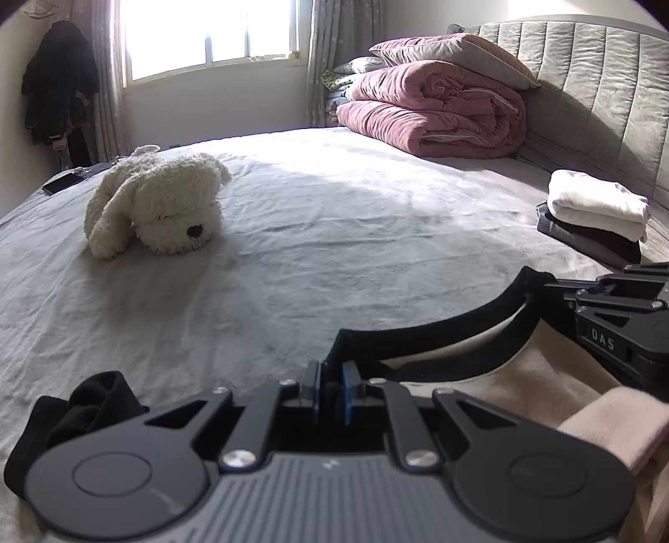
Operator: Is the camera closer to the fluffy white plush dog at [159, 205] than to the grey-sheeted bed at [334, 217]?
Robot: Yes.
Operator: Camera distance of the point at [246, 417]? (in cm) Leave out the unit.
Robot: 7.9
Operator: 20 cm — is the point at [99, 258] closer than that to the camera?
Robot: No.
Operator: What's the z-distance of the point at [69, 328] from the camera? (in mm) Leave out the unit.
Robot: 234
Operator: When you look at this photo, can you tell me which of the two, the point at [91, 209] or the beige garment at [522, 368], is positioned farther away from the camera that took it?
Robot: point at [91, 209]
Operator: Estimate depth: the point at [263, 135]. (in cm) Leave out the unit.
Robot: 116.6
